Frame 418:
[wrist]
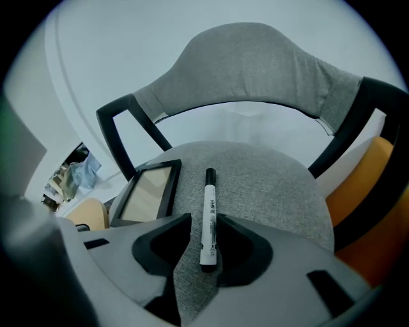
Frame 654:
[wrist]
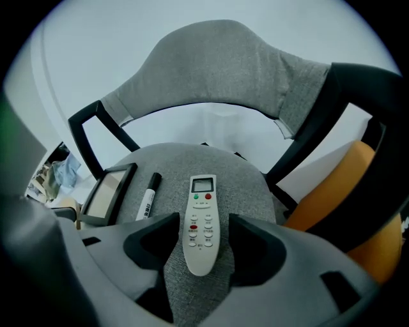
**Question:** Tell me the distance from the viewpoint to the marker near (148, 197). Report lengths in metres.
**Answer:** 0.139 metres or so.

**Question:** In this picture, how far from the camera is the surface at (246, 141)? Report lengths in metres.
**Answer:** The surface at (246, 141) sits about 0.606 metres away.

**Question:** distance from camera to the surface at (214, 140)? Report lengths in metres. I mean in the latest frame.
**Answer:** Its depth is about 0.732 metres.

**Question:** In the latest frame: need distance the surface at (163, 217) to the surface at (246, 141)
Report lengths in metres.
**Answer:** Around 0.649 metres, point to point.

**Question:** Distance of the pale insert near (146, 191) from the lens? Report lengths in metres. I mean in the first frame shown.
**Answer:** About 0.165 metres.

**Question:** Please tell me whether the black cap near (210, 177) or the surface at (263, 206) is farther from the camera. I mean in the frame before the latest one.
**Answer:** The black cap near (210, 177) is deeper.

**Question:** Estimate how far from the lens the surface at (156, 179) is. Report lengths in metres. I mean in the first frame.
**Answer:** I'd estimate 0.187 metres.

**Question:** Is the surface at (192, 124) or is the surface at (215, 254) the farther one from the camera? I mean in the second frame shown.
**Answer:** That would be the surface at (192, 124).

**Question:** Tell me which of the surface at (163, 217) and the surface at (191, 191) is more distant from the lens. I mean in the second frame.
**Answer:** the surface at (191, 191)

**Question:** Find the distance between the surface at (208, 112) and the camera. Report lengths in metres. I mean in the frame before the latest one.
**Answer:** Roughly 0.635 metres.

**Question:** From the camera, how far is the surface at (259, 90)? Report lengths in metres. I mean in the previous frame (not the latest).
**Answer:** Somewhere near 0.206 metres.

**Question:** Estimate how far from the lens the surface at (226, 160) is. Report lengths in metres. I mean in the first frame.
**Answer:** I'd say 0.205 metres.

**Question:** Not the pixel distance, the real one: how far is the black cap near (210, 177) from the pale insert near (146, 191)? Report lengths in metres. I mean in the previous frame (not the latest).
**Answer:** Estimated: 0.123 metres.

